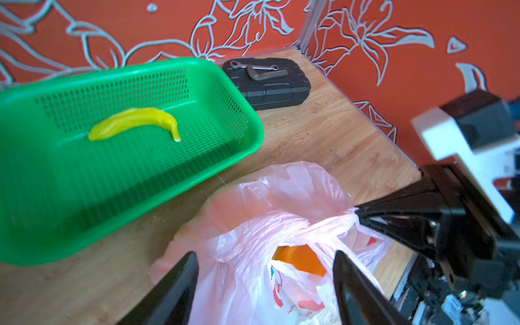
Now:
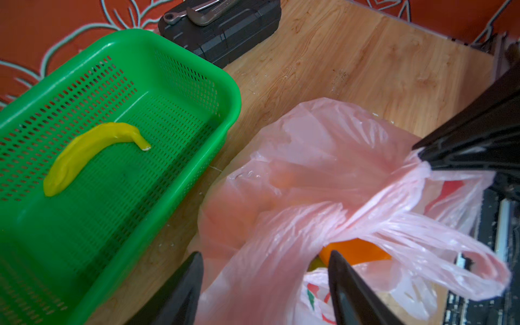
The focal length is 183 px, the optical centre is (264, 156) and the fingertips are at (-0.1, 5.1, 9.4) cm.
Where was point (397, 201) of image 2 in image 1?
[336, 225]
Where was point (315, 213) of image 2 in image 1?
[293, 217]
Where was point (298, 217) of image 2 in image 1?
[283, 216]
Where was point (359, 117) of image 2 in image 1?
[332, 183]
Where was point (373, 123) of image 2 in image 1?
[339, 188]
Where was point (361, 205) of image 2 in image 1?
[318, 222]
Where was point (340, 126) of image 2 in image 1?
[321, 182]
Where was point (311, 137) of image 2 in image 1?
[302, 182]
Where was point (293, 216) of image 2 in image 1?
[281, 214]
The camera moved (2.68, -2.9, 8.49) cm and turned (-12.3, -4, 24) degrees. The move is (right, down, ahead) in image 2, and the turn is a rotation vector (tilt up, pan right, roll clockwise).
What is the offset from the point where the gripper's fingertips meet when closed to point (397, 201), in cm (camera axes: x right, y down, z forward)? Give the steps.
Same point in image 1: (336, 225)
Lens distortion: small, but non-square pixels can throw off triangulation
Estimated depth ≈ 10.4 cm
Right of the camera ≈ 7.6 cm
Down from the camera ≈ 2.4 cm
Offset = (right, down, depth) − fingertips = (7.6, 2.4, 10.4) − (-0.1, 5.1, 9.4) = (7.7, -2.7, 1.0) cm
Would the fingertips close on that exact spot? no
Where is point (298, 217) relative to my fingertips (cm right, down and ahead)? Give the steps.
Same point in image 1: (283, 216)
Lens distortion: small
Corrected for the turn = (283, 216) rotated by (12.3, 4, -24) degrees = (309, 161)
Parallax in y = 161 − 217 = -56 px
Pixels from centre = 161 − 156 = 5 px
Depth = (focal length × move down − pixels from centre × move ahead) / parallax = (183 × (-2.9) − 5 × 8.49) / (-56) = (-530.7 − 42.45) / (-56) = -573.15 / (-56) = 10.2 cm
Right of the camera ≈ 1.9 cm
Down from the camera ≈ 3.2 cm
Offset = (right, down, depth) − fingertips = (1.9, 3.2, 10.2) − (-0.1, 5.1, 9.4) = (2.0, -1.9, 0.8) cm
Would the fingertips close on that exact spot? no
